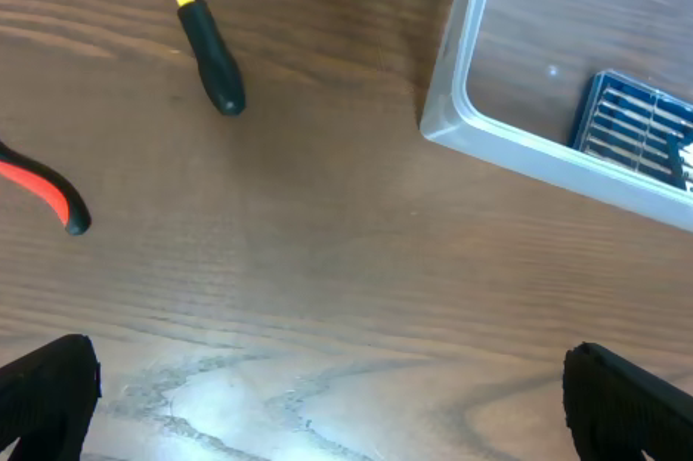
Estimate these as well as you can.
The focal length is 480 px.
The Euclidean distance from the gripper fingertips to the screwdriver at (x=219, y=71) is 0.252 m.
